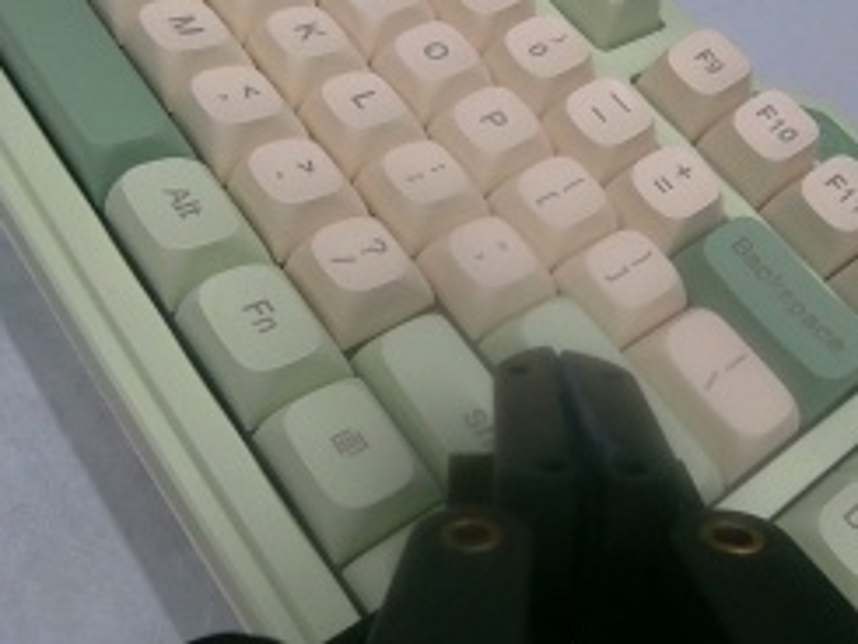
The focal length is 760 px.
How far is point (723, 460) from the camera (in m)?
0.118
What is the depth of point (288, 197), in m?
0.119
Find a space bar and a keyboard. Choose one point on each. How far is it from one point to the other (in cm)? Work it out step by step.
Space bar: at (96, 110), depth ≈ 12.1 cm
Keyboard: at (351, 183), depth ≈ 13.1 cm
Difference across the image ≈ 4.0 cm
Depth difference = 13.1 - 12.1 = 1.0 cm
Straight-line distance = sqrt(difference across the image^2 + depth difference^2) = sqrt(4.0^2 + 1.0^2) = 4.1 cm
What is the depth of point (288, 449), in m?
0.103
